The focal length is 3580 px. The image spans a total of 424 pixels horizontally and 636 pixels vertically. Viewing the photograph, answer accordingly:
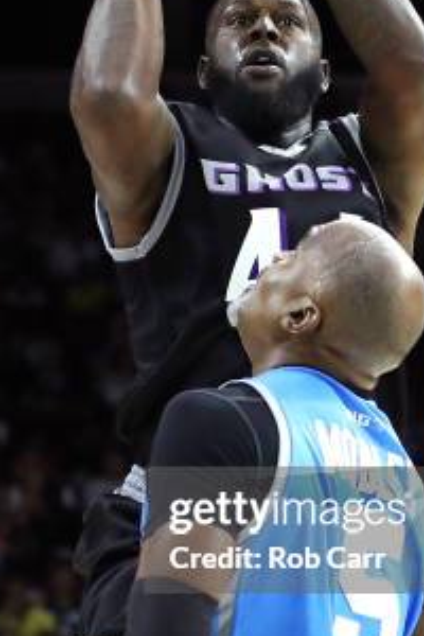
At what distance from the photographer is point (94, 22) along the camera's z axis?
21.5 ft

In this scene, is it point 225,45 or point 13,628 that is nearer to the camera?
point 225,45

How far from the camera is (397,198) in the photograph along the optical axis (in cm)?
717

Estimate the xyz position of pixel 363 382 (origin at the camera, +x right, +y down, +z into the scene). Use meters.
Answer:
(0.24, 0.10, 5.73)

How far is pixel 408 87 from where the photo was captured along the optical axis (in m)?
6.97

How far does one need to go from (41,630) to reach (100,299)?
8793 mm

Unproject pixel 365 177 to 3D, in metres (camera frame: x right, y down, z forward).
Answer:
(0.30, -0.28, 7.08)

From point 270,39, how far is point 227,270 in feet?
1.77

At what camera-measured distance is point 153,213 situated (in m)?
6.79

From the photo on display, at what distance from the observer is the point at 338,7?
6.90 meters

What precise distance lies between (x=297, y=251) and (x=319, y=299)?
17cm

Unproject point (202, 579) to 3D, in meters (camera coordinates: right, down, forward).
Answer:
(-0.01, 0.39, 5.28)

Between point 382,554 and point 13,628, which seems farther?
point 13,628

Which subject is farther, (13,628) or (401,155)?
(13,628)

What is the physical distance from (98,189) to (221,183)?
0.78 feet

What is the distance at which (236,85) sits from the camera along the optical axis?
23.0 feet

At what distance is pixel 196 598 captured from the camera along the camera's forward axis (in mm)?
5268

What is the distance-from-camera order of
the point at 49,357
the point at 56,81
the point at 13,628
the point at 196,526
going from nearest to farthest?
the point at 196,526, the point at 13,628, the point at 49,357, the point at 56,81

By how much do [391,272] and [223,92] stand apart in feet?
5.03

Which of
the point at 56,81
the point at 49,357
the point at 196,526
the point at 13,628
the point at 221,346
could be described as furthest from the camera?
the point at 56,81

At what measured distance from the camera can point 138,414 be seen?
6755 millimetres

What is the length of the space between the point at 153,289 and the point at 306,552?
1.50 meters
